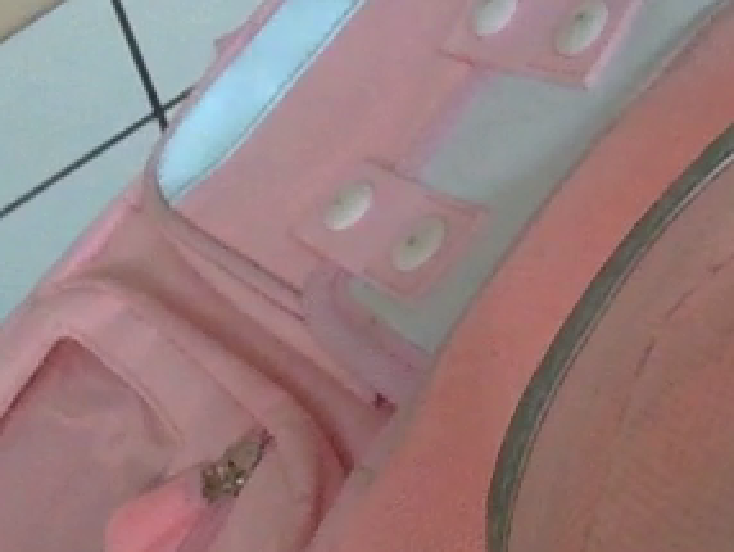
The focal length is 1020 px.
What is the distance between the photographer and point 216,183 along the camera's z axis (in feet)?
0.93

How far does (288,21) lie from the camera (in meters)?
0.31

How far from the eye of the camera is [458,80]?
254 mm

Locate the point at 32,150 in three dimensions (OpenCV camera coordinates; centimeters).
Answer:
(-13.4, -4.9, 44.2)

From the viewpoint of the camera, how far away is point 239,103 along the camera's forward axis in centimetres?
30.0

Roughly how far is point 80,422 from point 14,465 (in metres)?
0.03

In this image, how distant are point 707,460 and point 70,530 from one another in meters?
0.23

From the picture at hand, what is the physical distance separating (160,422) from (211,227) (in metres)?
0.05

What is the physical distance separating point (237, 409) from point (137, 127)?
212 mm

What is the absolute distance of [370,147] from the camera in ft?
0.85

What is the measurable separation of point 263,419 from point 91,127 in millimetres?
237

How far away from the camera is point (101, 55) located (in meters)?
0.46

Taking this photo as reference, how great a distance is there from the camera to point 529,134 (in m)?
0.23

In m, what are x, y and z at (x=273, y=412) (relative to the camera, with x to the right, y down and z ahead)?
(-0.020, 0.031, 0.230)

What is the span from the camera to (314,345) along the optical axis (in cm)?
23.3

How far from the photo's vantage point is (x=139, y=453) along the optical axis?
0.26m

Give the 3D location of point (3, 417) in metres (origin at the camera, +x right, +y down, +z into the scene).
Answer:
(-0.103, 0.041, 0.304)
